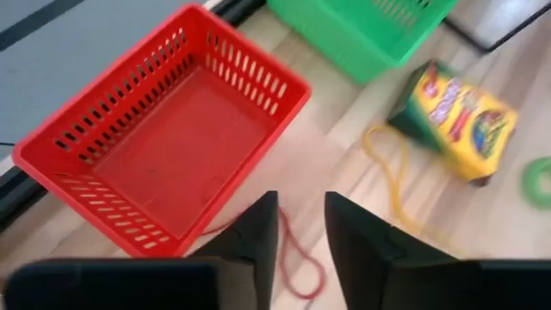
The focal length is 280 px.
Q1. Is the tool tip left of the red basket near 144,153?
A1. No

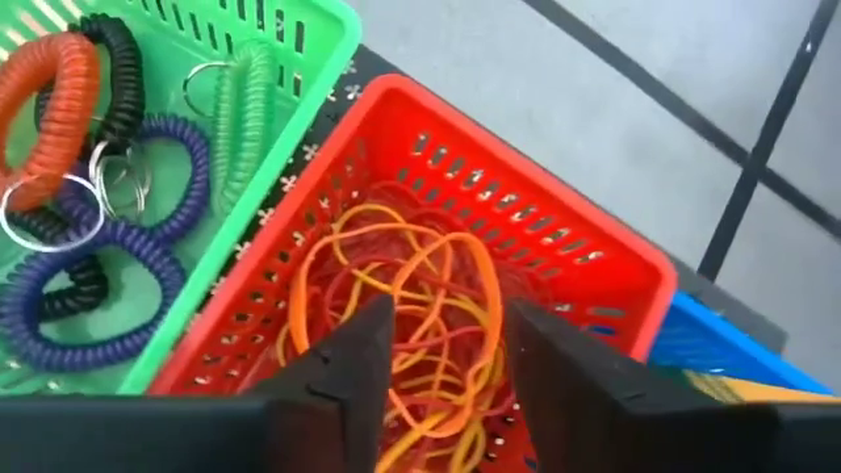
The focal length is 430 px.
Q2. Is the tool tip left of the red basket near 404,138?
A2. No

